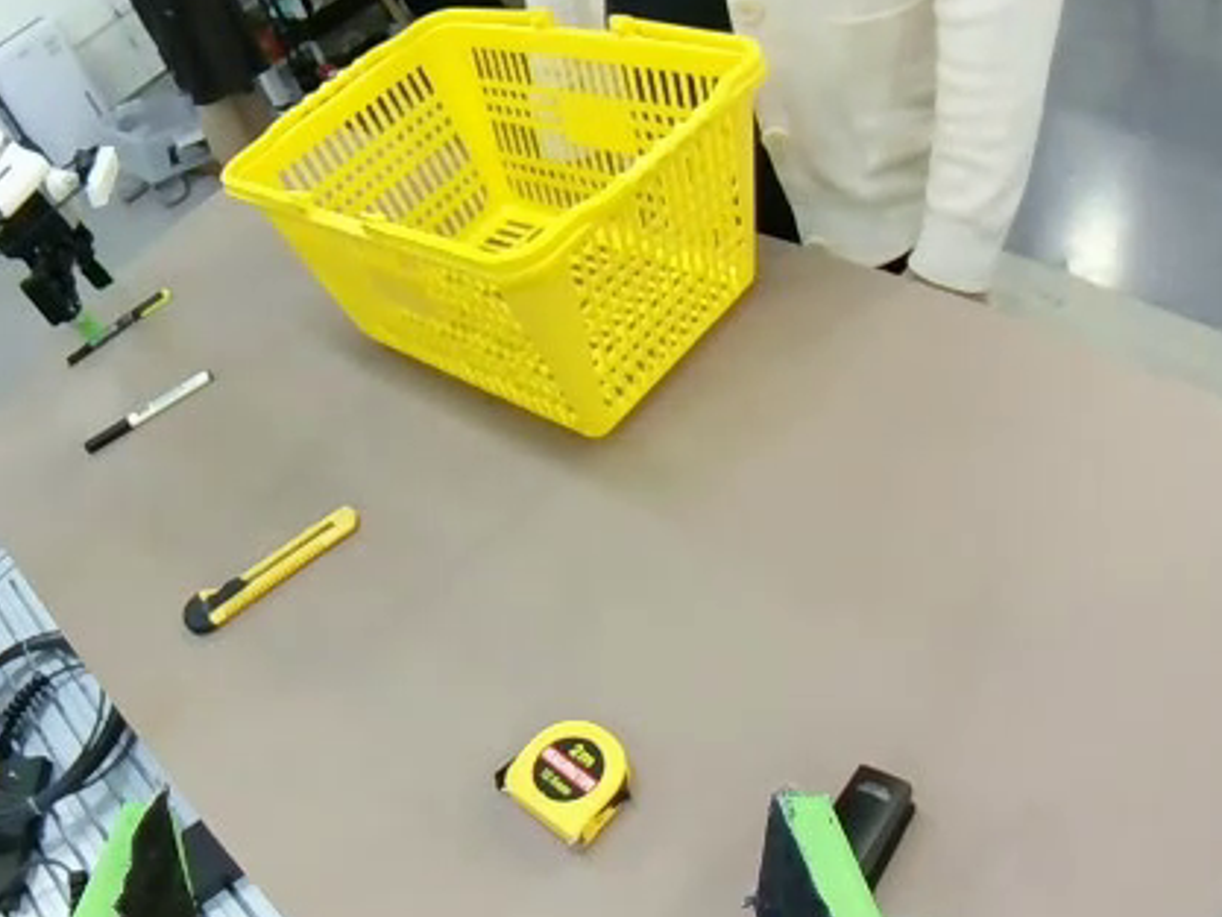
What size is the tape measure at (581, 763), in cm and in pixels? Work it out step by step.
True size ≈ 5.8 cm
Endpoints: (536, 818), (607, 732)
Apparent size = √((607 − 536)² + (818 − 732)²) = 112 px
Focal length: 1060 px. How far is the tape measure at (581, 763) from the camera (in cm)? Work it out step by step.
Depth = focal length × true size ÷ apparent size = 1060 × 5.8 ÷ 112 = 54.9 cm
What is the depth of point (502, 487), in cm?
72.1
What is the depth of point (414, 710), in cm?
62.6
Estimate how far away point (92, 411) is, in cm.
98.6
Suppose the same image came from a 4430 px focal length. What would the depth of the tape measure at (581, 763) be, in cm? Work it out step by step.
Depth = focal length × true size ÷ apparent size = 4430 × 5.8 ÷ 112 = 229.4 cm
